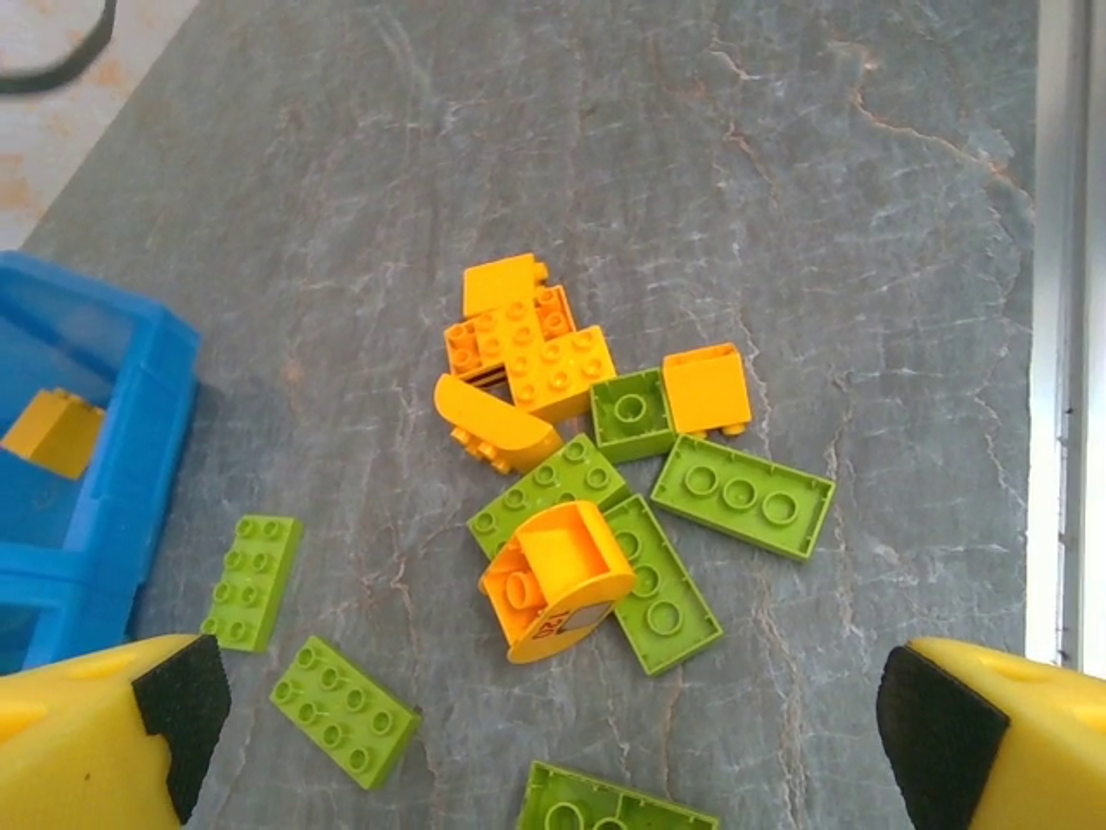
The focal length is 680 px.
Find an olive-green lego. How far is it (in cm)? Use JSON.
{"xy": [666, 618], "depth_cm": 25.7}
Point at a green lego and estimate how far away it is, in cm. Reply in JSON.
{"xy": [348, 713], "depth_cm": 27.7}
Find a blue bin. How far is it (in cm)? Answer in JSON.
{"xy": [78, 336], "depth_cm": 37.3}
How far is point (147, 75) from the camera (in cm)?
63.2
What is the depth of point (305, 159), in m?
0.486
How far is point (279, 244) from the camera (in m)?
0.450
